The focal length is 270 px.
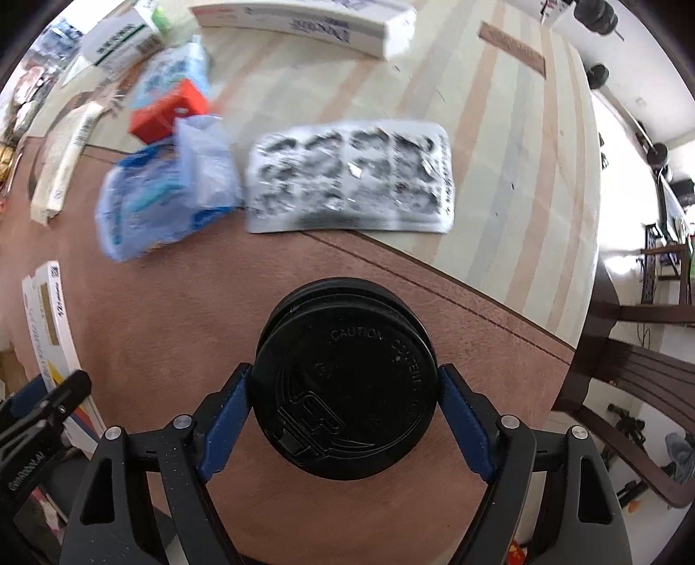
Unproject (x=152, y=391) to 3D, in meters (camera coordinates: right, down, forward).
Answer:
(-0.156, 0.080, 0.164)

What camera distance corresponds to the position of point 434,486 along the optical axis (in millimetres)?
159

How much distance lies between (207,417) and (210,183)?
0.127 meters

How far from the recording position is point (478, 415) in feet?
0.247

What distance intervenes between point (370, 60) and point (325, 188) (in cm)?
13.1

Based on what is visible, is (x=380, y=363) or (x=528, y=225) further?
(x=528, y=225)

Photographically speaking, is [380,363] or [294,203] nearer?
[380,363]

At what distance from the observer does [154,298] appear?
16.3 centimetres

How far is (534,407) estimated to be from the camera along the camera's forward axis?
15.7cm

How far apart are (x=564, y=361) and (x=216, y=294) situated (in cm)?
26.4

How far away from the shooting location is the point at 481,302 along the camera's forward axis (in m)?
0.159

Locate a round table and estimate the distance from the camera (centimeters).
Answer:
(542, 183), 15.8 centimeters

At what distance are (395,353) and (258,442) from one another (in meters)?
0.132

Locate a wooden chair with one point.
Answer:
(642, 383)

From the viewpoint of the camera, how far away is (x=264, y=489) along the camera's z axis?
16.3 centimetres

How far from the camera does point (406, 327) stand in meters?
0.101

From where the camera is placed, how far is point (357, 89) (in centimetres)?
15.9

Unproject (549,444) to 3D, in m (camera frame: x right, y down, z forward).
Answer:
(0.066, 0.050, 0.058)
